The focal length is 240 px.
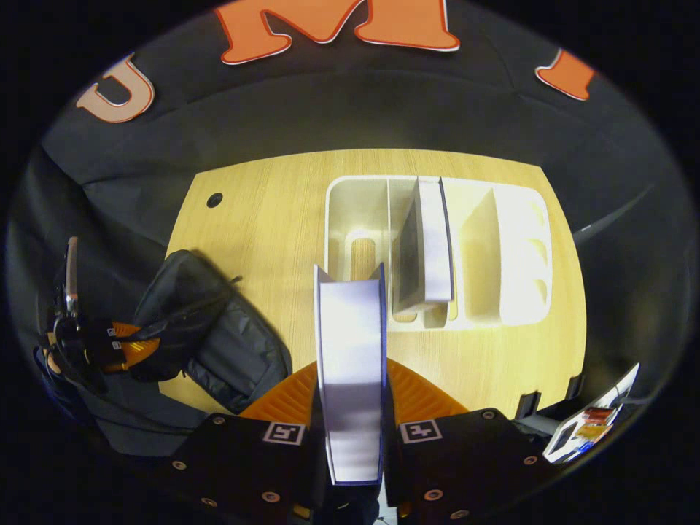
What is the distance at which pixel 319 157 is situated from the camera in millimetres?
565

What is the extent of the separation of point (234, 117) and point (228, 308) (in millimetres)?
465

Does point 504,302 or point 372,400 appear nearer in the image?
point 372,400

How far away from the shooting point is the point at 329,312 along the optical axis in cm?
12.0

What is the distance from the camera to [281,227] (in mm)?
510

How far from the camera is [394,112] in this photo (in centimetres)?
37.0

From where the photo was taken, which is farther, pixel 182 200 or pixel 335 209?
pixel 182 200

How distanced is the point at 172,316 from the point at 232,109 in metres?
0.45

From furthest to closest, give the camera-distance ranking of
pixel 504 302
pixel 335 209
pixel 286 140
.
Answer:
1. pixel 286 140
2. pixel 335 209
3. pixel 504 302

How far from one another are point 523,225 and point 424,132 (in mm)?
322

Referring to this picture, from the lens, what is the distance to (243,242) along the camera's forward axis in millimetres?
510

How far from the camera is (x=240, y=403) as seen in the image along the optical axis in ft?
1.24

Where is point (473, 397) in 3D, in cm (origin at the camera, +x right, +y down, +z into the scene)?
(24.9, 30.3, 34.3)

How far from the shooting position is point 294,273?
472mm

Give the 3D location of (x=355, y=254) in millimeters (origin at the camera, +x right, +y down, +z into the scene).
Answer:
(11, -19, 460)

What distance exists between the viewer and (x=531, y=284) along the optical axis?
0.27 m

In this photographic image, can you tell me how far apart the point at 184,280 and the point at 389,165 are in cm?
56.6

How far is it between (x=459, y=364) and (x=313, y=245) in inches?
15.95

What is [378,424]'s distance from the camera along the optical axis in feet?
0.31

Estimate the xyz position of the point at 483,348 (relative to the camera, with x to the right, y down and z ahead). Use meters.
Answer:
(0.263, 0.187, 0.374)

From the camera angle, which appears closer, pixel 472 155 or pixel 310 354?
pixel 310 354

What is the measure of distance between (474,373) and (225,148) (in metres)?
0.82

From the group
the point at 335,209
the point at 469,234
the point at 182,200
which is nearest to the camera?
the point at 335,209
